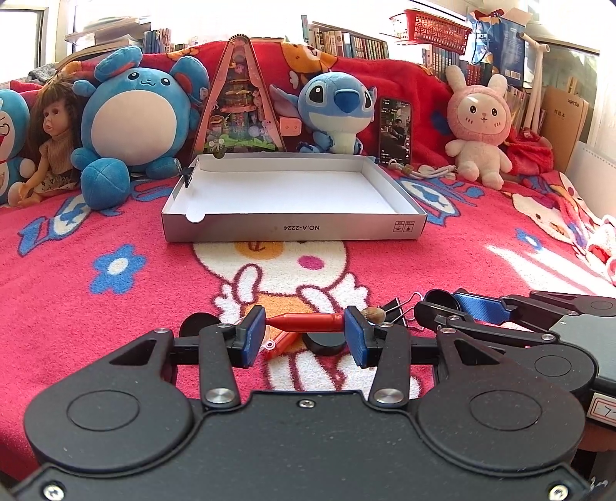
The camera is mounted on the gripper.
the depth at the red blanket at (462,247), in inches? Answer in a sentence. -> Looking through the camera, the red blanket at (462,247) is about 13.2 in away.
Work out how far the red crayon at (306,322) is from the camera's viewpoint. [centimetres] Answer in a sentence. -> The distance between the lens and the red crayon at (306,322) is 15.0 cm.
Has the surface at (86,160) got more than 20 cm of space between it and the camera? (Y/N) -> Y
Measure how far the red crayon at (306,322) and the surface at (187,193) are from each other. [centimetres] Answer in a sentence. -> The 3D distance between the red crayon at (306,322) and the surface at (187,193) comes to 29.5 cm.
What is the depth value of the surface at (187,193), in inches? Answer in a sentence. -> In this image, the depth of the surface at (187,193) is roughly 14.5 in.
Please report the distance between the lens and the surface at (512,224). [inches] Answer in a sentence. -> The camera sees the surface at (512,224) at a depth of 16.2 in.
